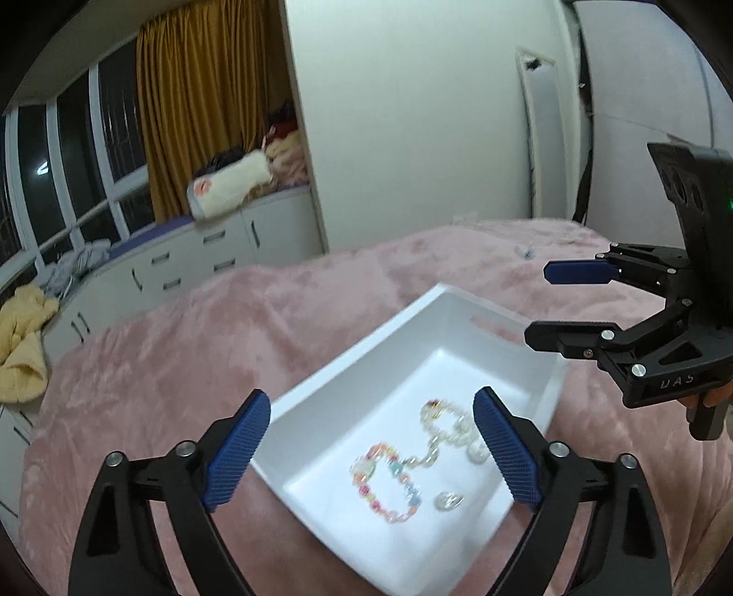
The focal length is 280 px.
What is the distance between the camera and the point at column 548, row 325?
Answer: 5.0 in
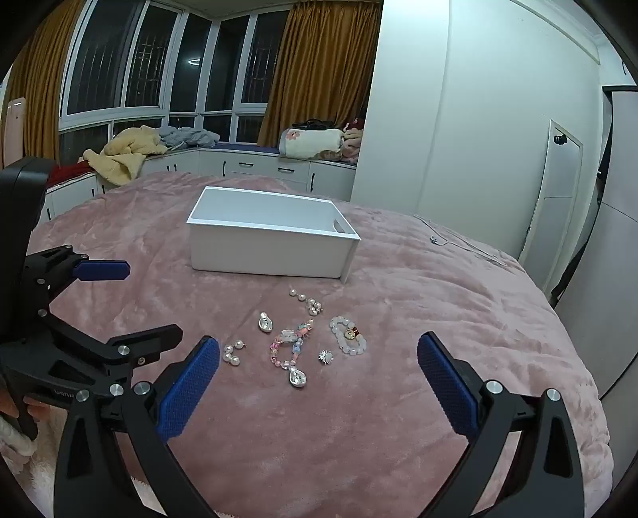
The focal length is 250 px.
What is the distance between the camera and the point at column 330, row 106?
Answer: 73.4 in
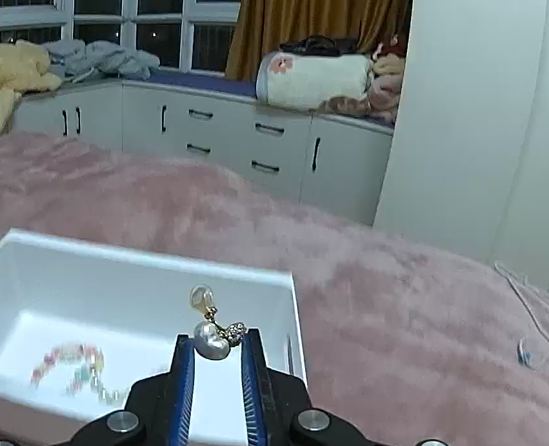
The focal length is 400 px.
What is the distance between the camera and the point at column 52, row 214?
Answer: 19.6 in
